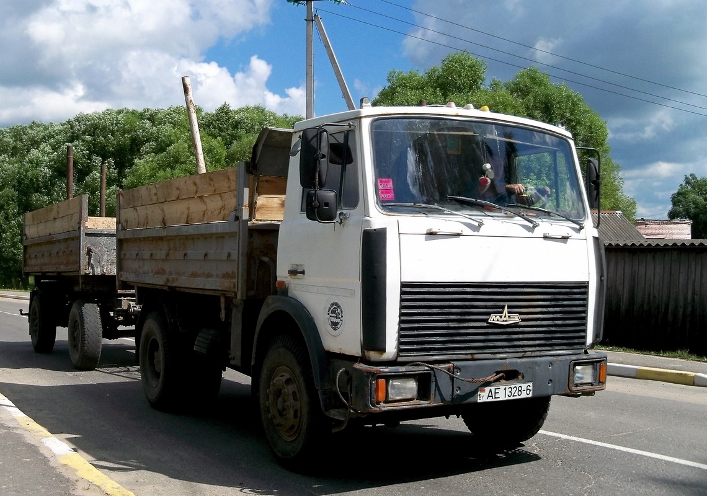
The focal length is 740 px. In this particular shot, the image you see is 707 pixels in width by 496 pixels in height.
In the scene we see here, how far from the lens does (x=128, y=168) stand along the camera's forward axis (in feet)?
145

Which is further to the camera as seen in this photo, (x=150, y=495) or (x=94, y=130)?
(x=94, y=130)

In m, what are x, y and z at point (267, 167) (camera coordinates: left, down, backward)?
(0.73, -0.68, -6.26)

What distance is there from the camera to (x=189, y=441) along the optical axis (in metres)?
6.54

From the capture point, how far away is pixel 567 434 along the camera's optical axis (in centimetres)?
673

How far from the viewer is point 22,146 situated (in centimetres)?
5347

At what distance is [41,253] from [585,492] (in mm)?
10717

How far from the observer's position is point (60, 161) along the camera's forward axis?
4525cm

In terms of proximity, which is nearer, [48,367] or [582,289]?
[582,289]

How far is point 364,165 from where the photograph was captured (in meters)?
4.88

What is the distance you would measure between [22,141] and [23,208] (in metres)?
11.1

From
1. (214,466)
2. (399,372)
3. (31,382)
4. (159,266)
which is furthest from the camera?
(31,382)

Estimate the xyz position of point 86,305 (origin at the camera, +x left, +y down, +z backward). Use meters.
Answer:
(3.78, 0.81, -10.42)

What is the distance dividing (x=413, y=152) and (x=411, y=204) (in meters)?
0.40

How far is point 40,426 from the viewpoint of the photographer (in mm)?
6391

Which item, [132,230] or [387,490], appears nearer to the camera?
[387,490]

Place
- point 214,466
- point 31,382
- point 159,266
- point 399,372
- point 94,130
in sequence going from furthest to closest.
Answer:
point 94,130, point 31,382, point 159,266, point 214,466, point 399,372

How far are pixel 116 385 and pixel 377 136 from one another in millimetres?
6093

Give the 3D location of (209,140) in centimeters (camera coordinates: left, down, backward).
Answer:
(738, -551, -3769)

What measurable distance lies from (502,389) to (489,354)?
0.78ft

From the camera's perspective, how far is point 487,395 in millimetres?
4836

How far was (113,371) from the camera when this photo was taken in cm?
1064

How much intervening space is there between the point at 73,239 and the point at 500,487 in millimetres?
7965
